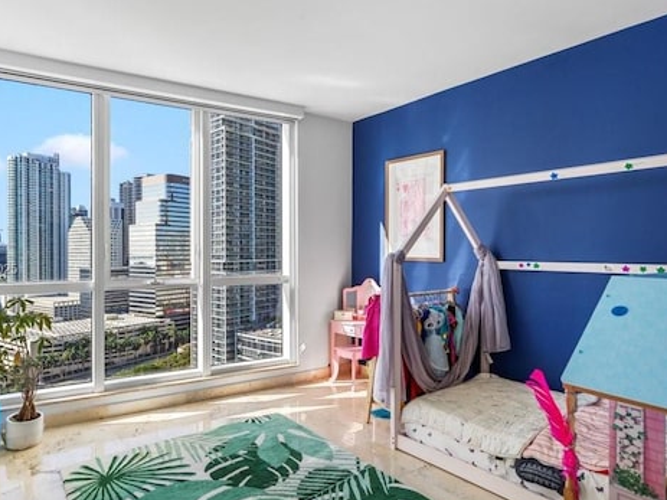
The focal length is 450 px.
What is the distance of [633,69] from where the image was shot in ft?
9.89

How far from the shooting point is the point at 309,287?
4.68 m

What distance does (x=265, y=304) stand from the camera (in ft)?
14.9

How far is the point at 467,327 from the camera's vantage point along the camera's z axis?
11.5 feet

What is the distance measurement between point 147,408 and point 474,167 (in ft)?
11.1

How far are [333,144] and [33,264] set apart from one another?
3049 millimetres

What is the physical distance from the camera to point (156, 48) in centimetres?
309

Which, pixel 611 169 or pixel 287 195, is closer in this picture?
pixel 611 169

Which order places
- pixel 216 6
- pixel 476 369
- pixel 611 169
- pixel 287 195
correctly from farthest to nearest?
1. pixel 287 195
2. pixel 476 369
3. pixel 611 169
4. pixel 216 6

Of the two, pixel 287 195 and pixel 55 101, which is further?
pixel 287 195

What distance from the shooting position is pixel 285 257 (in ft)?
15.2

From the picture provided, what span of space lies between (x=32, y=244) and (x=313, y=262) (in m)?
2.53

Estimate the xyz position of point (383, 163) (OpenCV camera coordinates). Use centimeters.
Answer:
(49, -86, 465)

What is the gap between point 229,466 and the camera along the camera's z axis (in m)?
2.71

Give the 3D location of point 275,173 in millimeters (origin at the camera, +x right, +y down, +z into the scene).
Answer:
(-602, -778, 4650)

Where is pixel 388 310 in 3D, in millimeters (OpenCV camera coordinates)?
(354, 405, 3023)

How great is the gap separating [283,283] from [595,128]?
9.43ft

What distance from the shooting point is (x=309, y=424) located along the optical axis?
3428 mm

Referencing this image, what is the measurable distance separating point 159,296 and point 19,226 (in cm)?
119

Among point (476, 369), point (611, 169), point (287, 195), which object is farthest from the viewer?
point (287, 195)

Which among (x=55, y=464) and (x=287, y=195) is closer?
(x=55, y=464)

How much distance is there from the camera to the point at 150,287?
12.5 ft

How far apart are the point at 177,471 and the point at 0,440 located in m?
1.39
